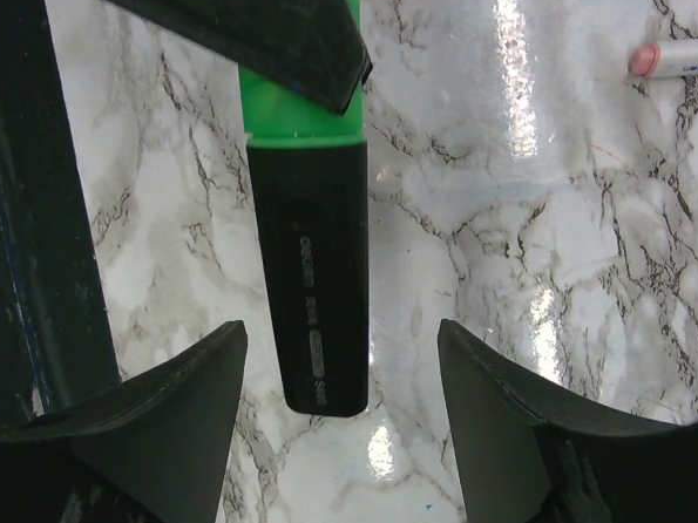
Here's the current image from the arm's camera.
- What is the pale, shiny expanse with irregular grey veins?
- It is a flat surface with a marble pattern.
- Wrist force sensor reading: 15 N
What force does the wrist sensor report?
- The wrist sensor reports a force of 15 N.
- If you measured straight from the spot at pixel (x=657, y=388) to the chunky black highlighter seen at (x=307, y=280) with a ruler, what would you get? Use metres. Roughly is fine. Format: JSON
- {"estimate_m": 0.18}
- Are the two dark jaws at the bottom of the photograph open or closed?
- Open
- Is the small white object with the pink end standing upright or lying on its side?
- Lying on its side
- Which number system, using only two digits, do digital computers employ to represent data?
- Binary
